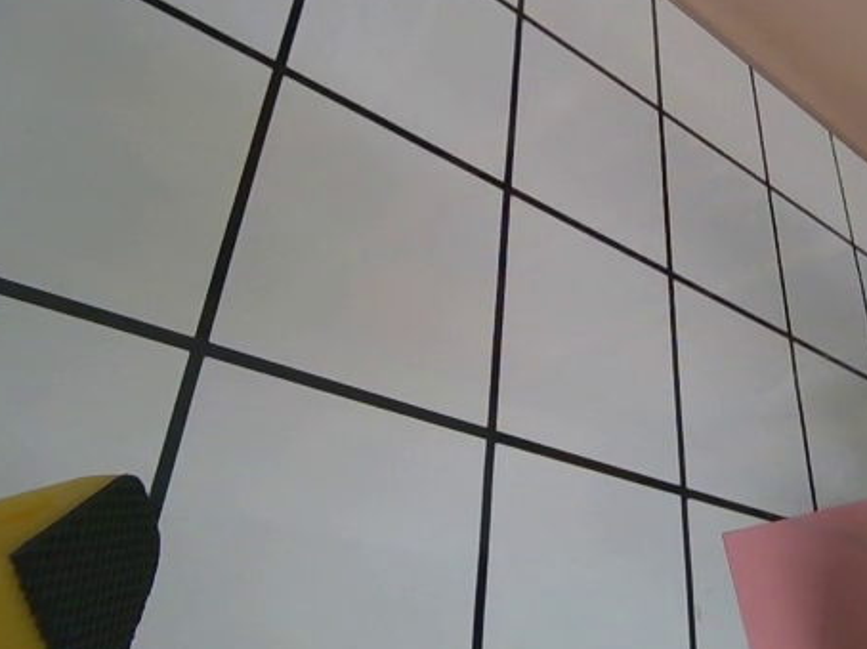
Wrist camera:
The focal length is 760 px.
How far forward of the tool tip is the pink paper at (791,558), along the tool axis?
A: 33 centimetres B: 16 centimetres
B
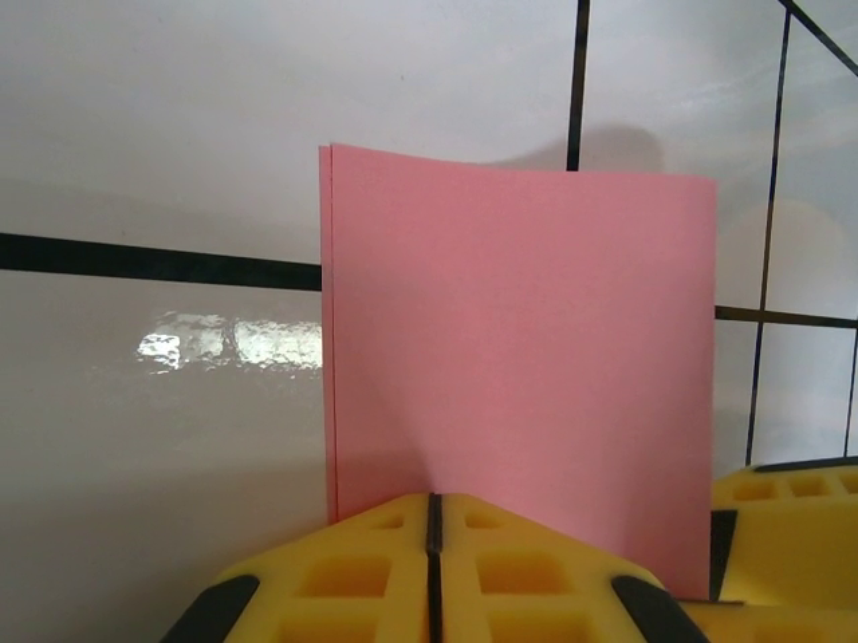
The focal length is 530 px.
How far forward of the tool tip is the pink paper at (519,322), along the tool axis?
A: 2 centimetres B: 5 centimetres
A
